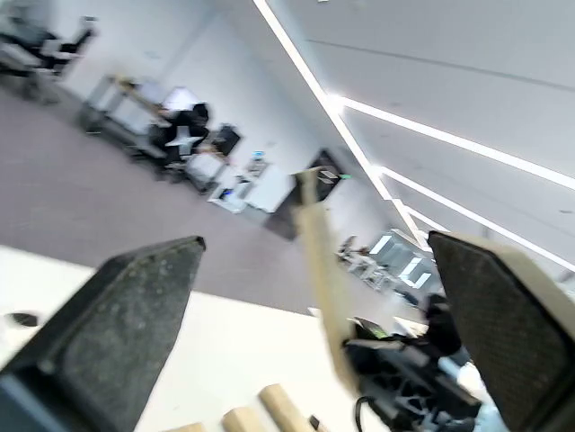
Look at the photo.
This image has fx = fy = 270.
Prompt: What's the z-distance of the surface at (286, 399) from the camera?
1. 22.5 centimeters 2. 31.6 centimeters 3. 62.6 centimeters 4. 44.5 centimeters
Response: 4

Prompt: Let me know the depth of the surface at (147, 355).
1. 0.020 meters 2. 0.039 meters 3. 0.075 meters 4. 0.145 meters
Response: 3

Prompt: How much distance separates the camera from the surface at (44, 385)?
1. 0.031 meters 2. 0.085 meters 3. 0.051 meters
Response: 3

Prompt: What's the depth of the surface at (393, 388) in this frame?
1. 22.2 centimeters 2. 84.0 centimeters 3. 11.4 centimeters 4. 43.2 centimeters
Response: 1

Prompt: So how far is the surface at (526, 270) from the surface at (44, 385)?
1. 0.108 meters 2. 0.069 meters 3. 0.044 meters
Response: 1

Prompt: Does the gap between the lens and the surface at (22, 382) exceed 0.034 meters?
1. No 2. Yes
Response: 2

